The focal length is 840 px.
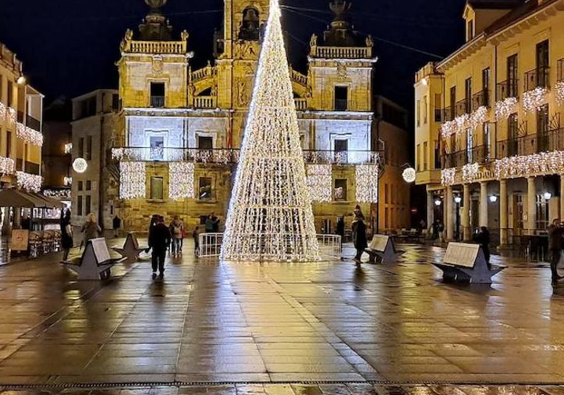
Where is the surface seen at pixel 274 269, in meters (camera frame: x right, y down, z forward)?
(-0.21, 1.97, 23.05)

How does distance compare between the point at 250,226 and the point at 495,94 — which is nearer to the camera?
the point at 250,226

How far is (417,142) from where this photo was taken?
174ft

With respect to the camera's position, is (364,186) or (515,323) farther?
(364,186)

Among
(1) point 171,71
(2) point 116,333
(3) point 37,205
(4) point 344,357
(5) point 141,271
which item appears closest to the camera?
(4) point 344,357

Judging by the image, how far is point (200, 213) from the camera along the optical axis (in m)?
65.0

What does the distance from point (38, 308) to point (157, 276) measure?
6.74 m

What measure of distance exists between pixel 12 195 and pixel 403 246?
61.3 ft

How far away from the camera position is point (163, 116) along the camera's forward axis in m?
64.5

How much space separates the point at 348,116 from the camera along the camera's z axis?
65543 millimetres

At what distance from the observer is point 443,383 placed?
794 cm

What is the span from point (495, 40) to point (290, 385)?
33512 mm

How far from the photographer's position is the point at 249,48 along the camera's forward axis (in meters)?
64.2

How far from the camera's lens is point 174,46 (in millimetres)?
64413

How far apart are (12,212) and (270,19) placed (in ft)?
116

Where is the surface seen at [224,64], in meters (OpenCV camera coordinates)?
(-4.41, -10.26, 64.71)

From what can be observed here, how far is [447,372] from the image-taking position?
848 centimetres

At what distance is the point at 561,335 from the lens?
10939 mm

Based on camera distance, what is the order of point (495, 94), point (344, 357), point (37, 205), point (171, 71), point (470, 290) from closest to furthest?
point (344, 357) → point (470, 290) → point (37, 205) → point (495, 94) → point (171, 71)

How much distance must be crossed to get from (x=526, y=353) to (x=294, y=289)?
8192 millimetres

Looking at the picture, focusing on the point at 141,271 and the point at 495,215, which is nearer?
the point at 141,271

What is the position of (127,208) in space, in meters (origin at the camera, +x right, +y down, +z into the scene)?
(-11.71, 0.86, 64.54)

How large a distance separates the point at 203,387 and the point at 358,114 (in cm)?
5865
